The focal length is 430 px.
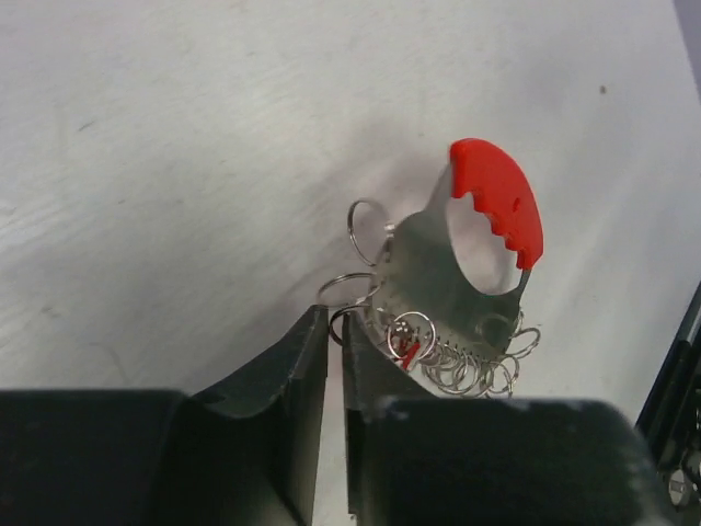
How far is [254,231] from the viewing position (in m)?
0.169

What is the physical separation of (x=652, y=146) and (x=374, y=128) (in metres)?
0.311

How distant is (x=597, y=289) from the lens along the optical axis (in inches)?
12.34

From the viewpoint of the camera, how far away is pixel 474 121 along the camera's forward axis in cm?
24.4

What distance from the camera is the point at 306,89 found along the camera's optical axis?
0.184m

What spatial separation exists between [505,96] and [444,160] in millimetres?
73

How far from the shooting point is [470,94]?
0.797 ft

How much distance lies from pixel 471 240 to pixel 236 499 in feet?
0.659

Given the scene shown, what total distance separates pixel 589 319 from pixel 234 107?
10.89 inches

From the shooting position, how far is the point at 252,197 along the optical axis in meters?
0.169

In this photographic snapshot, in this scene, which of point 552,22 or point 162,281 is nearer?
point 162,281

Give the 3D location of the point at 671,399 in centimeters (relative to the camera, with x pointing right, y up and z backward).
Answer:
(28.8, -11.7, -37.9)

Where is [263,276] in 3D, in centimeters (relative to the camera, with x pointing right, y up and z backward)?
(-3.3, -0.3, -17.0)

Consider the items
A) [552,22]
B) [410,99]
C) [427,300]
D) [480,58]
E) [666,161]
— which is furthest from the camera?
[666,161]

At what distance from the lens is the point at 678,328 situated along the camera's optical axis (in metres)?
0.393

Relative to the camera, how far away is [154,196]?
5.87 inches

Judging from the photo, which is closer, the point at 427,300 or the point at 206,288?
the point at 206,288
